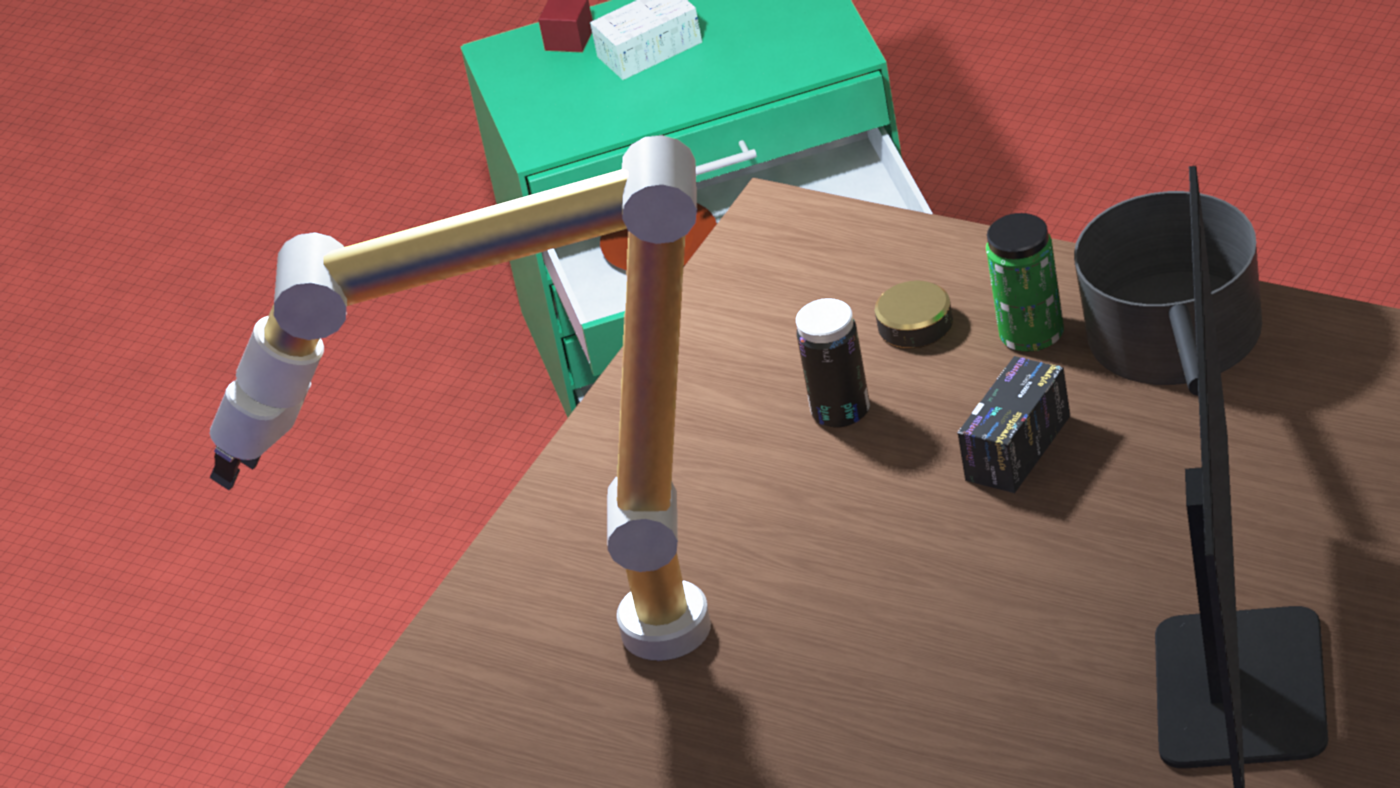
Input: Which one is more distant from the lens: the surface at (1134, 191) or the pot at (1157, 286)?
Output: the surface at (1134, 191)
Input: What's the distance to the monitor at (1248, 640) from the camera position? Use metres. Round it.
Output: around 5.1 metres
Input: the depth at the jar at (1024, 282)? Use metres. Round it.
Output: around 5.5 metres
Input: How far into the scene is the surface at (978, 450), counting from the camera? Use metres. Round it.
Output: around 5.4 metres
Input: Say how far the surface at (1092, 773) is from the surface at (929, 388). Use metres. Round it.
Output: around 0.6 metres
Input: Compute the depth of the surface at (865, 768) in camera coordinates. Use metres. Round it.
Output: around 5.1 metres
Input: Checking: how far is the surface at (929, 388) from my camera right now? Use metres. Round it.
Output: around 5.5 metres
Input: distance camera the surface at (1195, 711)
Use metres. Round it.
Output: around 5.1 metres
